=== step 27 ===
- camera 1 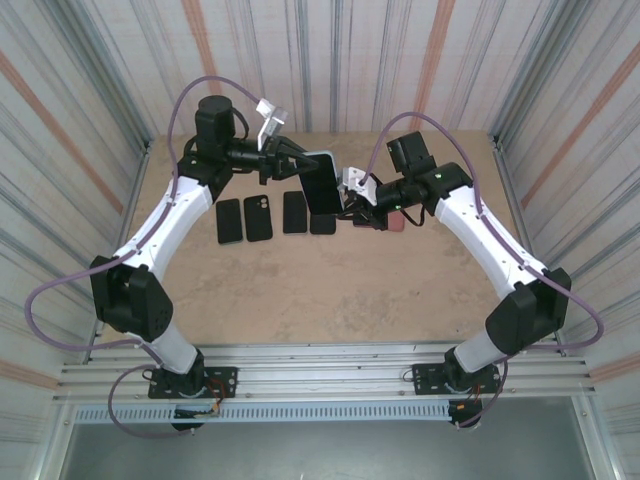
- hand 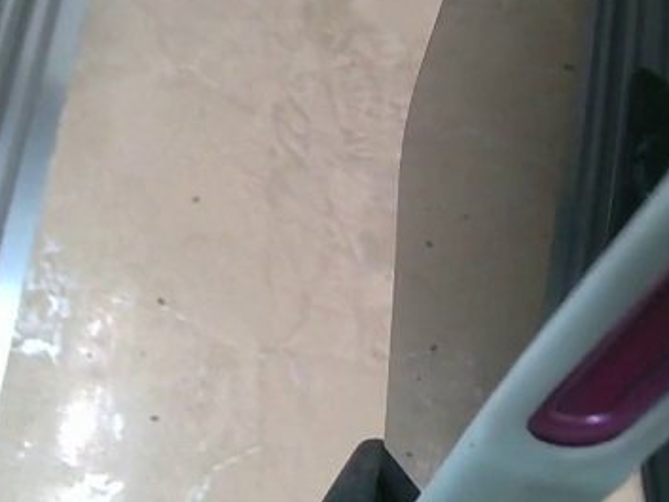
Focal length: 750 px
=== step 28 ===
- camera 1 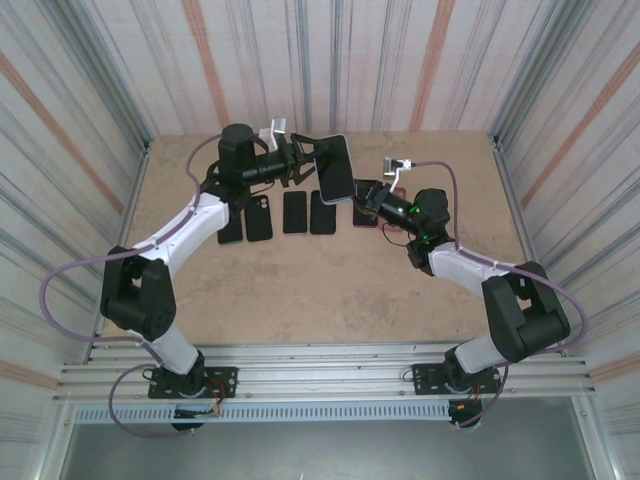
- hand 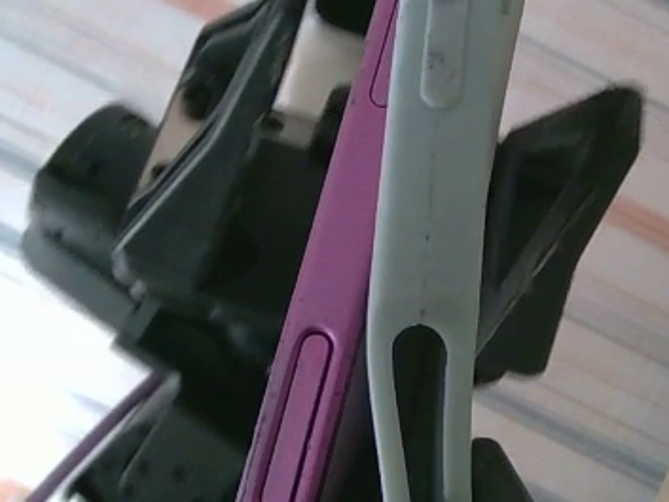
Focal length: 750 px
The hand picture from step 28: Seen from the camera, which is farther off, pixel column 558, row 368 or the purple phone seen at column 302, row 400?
pixel column 558, row 368
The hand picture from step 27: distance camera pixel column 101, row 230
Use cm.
41.8
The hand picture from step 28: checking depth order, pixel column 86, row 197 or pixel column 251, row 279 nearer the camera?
pixel column 251, row 279
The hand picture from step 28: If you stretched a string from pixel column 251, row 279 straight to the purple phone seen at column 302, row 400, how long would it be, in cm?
11.1
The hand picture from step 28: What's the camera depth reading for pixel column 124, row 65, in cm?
77.8
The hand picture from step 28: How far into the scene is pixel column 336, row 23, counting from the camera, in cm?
21.5
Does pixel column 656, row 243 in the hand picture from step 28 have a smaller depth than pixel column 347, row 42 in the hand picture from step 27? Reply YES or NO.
NO
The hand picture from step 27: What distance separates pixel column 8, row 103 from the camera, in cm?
46.2
